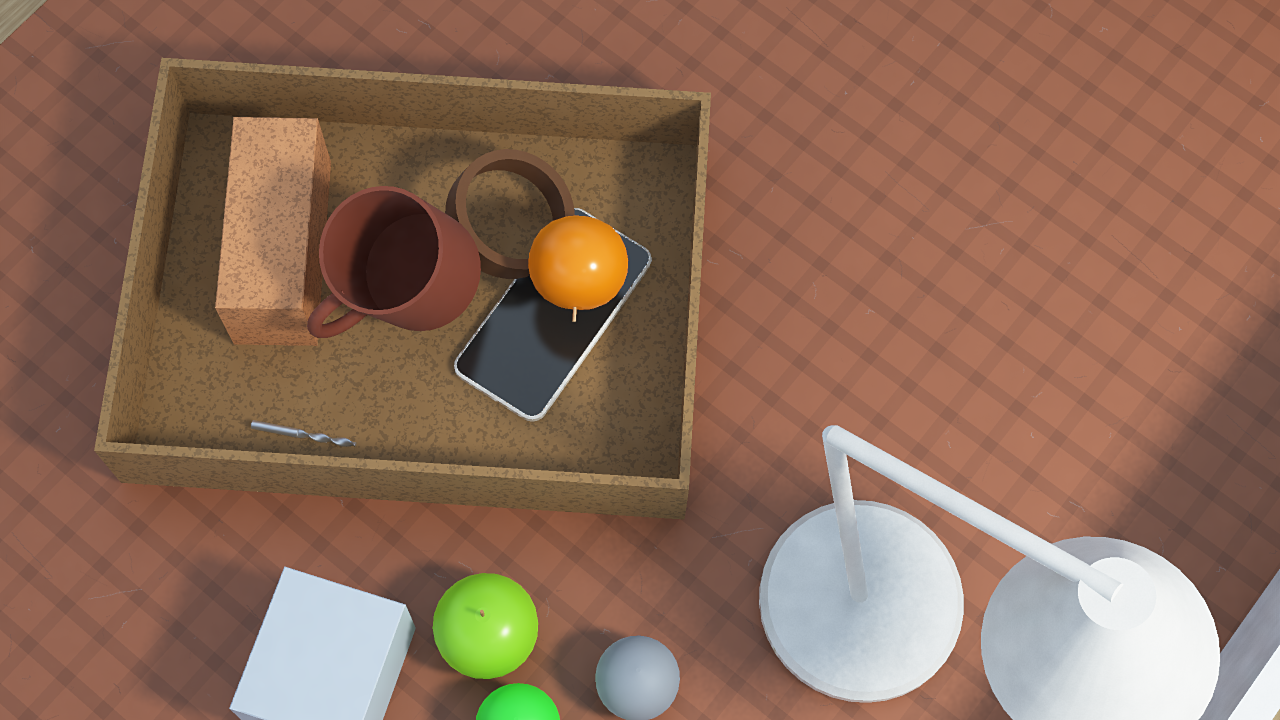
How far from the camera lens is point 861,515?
132.1cm

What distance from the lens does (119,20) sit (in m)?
1.469

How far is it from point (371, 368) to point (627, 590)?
0.247m

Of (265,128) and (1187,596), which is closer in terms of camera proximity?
(1187,596)

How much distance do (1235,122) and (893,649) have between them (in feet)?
1.651

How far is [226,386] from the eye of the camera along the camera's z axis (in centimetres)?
136.2

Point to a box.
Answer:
[273, 230]

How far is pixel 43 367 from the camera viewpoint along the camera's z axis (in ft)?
4.489

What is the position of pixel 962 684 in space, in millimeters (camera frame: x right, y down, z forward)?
(222, 223, 1299)

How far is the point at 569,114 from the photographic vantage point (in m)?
1.402

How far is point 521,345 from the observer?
4.490 ft

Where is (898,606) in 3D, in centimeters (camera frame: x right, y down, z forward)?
(17.8, 16.9, 129.9)

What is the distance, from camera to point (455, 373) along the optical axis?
1369mm

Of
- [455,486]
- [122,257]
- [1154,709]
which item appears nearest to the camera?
[1154,709]

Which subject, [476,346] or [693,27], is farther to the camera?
[693,27]

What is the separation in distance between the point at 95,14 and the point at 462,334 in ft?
1.301

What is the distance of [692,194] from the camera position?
1422mm

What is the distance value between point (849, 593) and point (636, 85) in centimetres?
42.9
